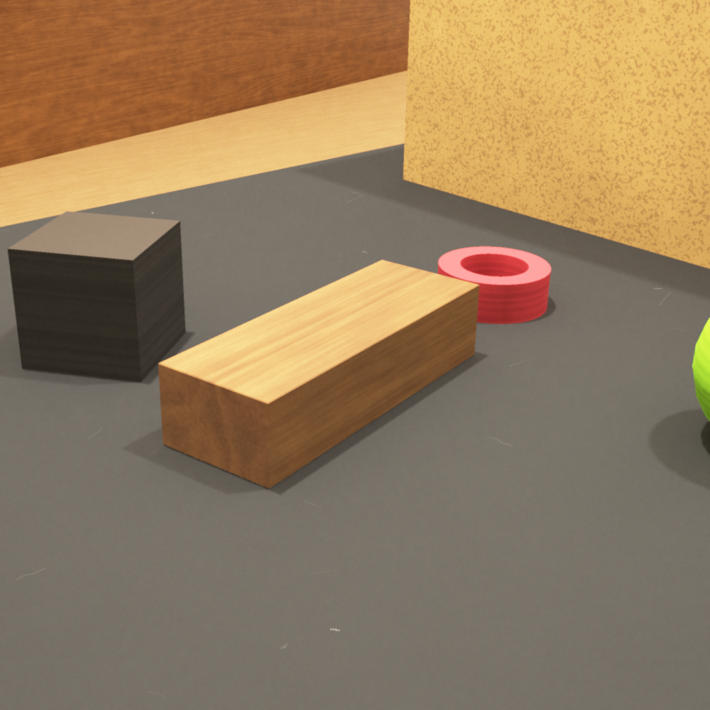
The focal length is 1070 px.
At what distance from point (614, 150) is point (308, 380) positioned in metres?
0.300

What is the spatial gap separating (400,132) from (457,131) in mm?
3997

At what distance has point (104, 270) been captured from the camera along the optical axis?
0.404 m

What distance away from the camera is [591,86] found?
580mm

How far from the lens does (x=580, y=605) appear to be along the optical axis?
299 millimetres

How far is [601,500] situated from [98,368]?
0.201m

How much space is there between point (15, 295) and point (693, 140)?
1.122ft

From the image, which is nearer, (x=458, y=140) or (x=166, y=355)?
(x=166, y=355)

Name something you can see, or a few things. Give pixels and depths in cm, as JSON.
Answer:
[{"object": "block", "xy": [315, 369], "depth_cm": 36.1}]

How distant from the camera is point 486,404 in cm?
41.0

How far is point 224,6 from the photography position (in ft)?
15.249

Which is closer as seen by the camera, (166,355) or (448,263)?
(166,355)

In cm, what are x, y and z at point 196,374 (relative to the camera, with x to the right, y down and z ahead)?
(-5.3, 0.7, 35.5)

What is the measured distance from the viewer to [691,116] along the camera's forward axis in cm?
54.1

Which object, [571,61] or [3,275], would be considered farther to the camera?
[571,61]

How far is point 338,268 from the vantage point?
0.546 meters

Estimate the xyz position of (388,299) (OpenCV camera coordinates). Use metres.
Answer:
(0.013, -0.022, 0.420)

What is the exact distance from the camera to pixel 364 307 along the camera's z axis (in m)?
0.413
